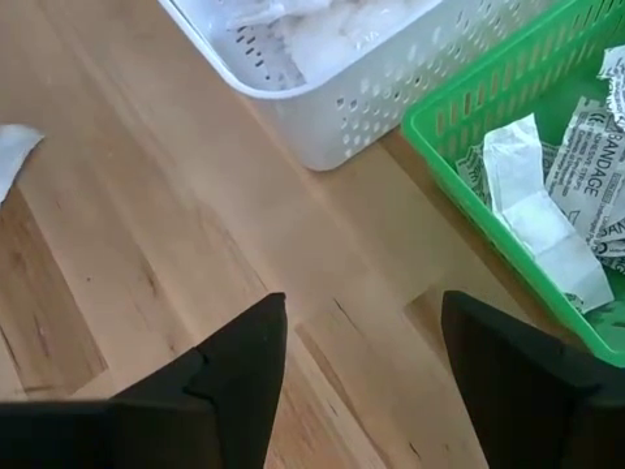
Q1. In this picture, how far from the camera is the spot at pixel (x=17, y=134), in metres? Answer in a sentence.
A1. Along the camera's viewing axis, the spot at pixel (x=17, y=134) is 0.263 metres out.

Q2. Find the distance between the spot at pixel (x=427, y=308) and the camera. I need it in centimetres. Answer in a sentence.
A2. The spot at pixel (x=427, y=308) has a depth from the camera of 19.1 centimetres.

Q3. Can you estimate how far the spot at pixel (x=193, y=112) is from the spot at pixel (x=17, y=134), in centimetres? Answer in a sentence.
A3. Between the spot at pixel (x=17, y=134) and the spot at pixel (x=193, y=112), the distance is 11.3 centimetres.

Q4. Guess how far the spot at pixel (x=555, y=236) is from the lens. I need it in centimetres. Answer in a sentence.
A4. Seen from the camera, the spot at pixel (x=555, y=236) lies at a depth of 17.0 centimetres.

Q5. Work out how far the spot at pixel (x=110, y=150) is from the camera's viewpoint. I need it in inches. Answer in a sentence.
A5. The spot at pixel (x=110, y=150) lies at roughly 9.8 inches from the camera.

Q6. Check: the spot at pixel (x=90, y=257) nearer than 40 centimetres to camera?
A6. yes

